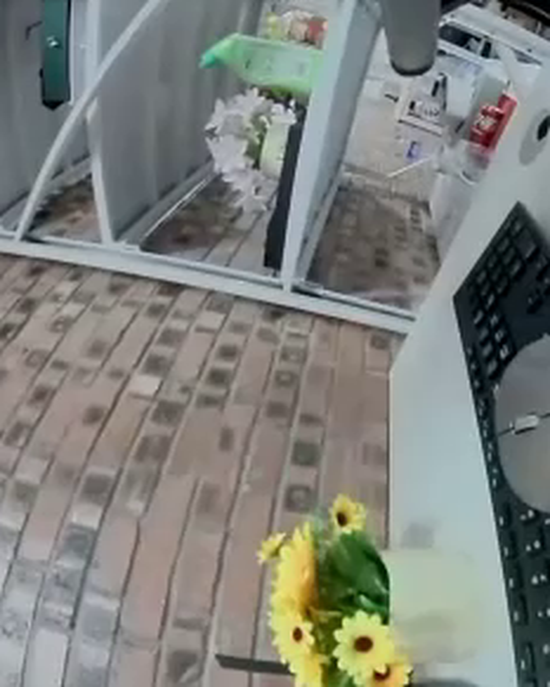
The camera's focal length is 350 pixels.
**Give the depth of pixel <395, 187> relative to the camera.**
56.5 in

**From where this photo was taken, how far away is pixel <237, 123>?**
25.5 in

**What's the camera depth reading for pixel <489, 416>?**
8.8 in

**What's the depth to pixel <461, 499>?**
11.3 in

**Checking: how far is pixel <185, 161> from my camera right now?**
43.4 in

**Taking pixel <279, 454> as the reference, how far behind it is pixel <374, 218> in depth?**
24.8 in

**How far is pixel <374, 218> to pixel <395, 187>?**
14.4 in

